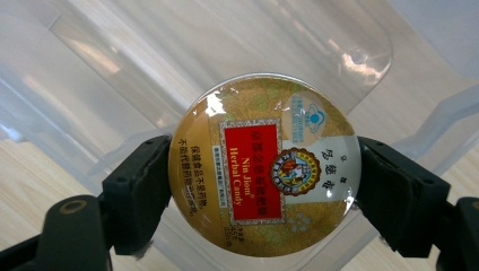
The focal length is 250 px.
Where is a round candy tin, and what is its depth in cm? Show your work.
Position in the image: (264, 169)
Edge pixels: (188, 110), (338, 222)
Size in the image = √((338 - 188)² + (222 - 110)²) = 187 px
Physical size ≈ 5.9 cm
Depth = focal length · physical size / size in the image = 250 · 5.9 / 187 = 7.9 cm
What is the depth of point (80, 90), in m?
0.190
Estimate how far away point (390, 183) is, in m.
0.070
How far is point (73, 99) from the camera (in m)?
0.191
